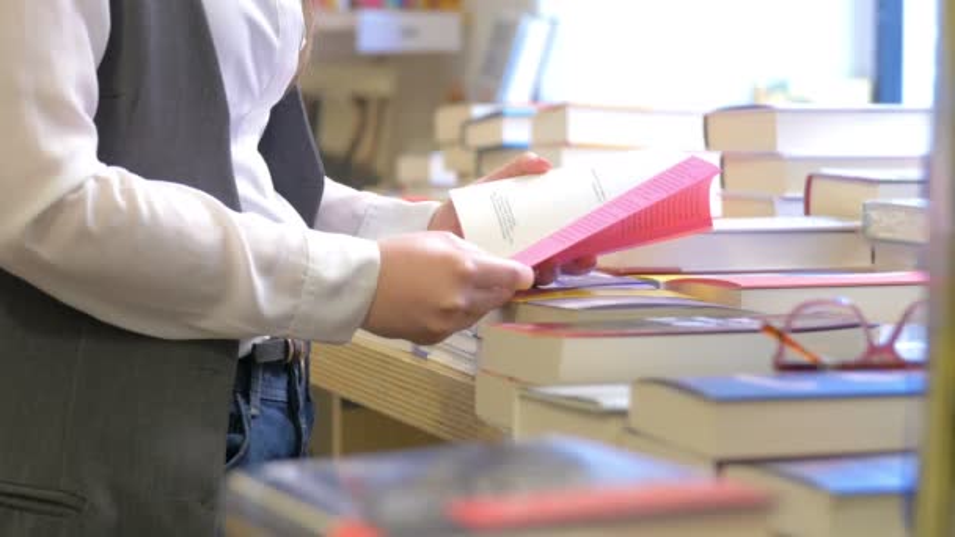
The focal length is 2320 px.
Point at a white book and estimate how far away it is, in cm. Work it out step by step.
Location: (646, 349)
Opposite edges: (479, 355), (856, 336)
Span in the image = √((856 − 479)² + (355 − 336)²) = 377 px
Real span ≈ 20.8 cm
Depth = focal length × real span / span in the image = 2320 × 20.8 / 377 = 128.0 cm
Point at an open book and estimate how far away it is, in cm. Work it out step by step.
Location: (589, 209)
Opposite edges: (461, 222), (709, 193)
Span in the image = √((709 − 461)² + (222 − 193)²) = 250 px
Real span ≈ 16.2 cm
Depth = focal length × real span / span in the image = 2320 × 16.2 / 250 = 150.3 cm
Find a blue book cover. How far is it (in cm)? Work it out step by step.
Location: (804, 387)
Opposite edges: (654, 380), (924, 383)
Span in the image = √((924 − 654)² + (383 − 380)²) = 270 px
Real span ≈ 13.2 cm
Depth = focal length × real span / span in the image = 2320 × 13.2 / 270 = 113.4 cm
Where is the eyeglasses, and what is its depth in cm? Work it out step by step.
Location: (853, 346)
Opposite edges: (764, 332), (925, 338)
Span in the image = √((925 − 764)² + (338 − 332)²) = 161 px
Real span ≈ 9.1 cm
Depth = focal length × real span / span in the image = 2320 × 9.1 / 161 = 131.1 cm
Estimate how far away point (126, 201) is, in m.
1.320
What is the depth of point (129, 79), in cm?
137.9
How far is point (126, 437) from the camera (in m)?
1.398
